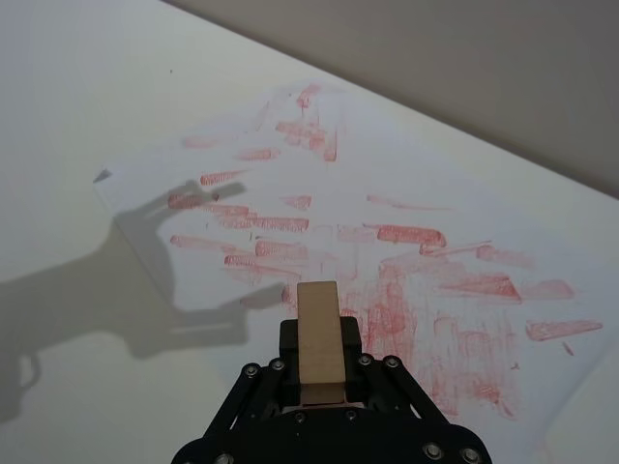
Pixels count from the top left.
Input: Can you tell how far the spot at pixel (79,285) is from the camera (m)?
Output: Approximately 0.220 metres.
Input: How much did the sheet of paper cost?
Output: I can't tell from a photo.
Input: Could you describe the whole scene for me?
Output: A black gripper holds a tan block above a white sheet of paper on a pale surface. The paper is covered in red smears and streaks, and a gripper-shaped shadow falls across the left side.
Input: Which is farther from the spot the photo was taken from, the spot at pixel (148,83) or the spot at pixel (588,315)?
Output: The spot at pixel (148,83) is deeper.
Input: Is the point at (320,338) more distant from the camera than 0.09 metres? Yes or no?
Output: Yes
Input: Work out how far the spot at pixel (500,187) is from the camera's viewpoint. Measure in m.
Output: Estimated at 0.263 metres.
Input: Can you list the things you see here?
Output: I can see a black gripper, a tan rectangular block, a white sheet of paper with red marks, a pale surface and a shadow.
